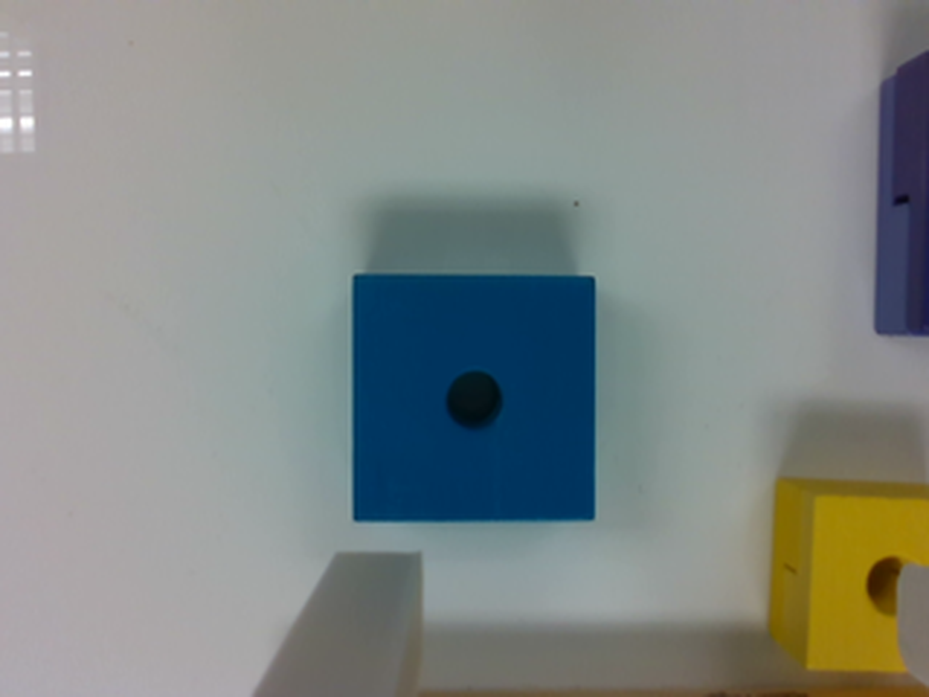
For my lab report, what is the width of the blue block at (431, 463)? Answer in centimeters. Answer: 6.4
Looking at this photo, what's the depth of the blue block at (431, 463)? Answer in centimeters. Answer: 24.0
